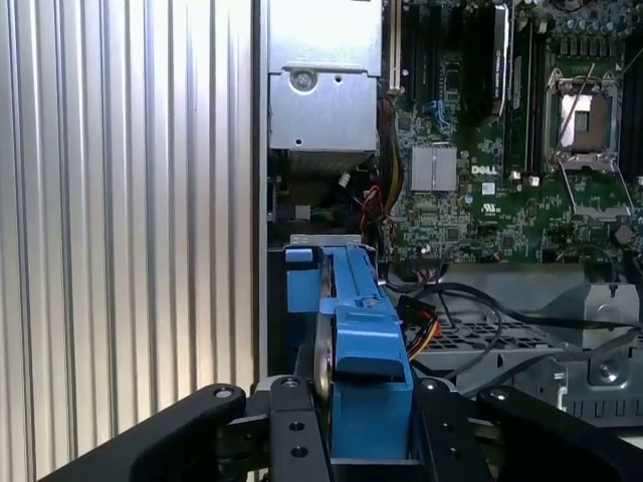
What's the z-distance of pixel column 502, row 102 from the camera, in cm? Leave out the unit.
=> 31.9
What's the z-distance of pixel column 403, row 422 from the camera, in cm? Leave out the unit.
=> 11.2
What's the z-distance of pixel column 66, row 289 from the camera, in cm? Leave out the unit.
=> 38.5
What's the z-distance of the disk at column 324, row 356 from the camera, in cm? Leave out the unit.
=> 12.9
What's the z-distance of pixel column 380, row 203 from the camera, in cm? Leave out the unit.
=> 32.2
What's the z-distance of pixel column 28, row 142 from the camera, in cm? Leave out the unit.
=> 37.0
